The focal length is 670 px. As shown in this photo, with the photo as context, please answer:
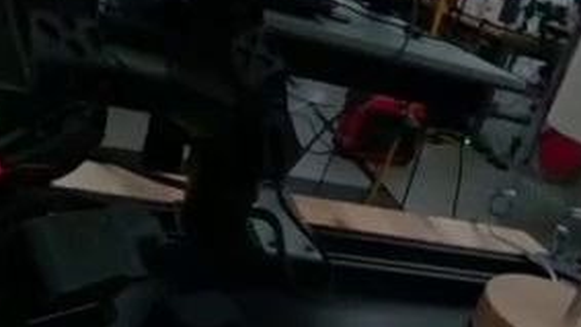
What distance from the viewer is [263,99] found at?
1.493 feet

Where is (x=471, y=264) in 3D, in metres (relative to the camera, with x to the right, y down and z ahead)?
(0.169, 0.094, 0.615)

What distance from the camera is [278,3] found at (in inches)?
35.84

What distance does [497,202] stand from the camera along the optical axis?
3.28 metres

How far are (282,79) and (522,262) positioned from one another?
0.33 m

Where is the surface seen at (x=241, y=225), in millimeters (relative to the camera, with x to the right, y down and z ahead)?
(-36, 47, 500)

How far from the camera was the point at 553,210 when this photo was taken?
3357 mm

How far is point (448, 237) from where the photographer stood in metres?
0.66

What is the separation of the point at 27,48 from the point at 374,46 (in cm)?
63.6

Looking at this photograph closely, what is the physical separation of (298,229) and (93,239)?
0.939 ft

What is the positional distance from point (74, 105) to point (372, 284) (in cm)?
30.5

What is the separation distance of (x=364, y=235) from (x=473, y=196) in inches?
112.42

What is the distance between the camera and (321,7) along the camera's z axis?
94.8 centimetres

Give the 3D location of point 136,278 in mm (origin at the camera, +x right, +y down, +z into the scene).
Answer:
(-64, 49, 277)

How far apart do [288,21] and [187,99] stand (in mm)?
458

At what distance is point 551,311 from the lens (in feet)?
1.67

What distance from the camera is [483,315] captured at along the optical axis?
50.3cm

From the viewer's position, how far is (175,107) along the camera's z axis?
1.522ft
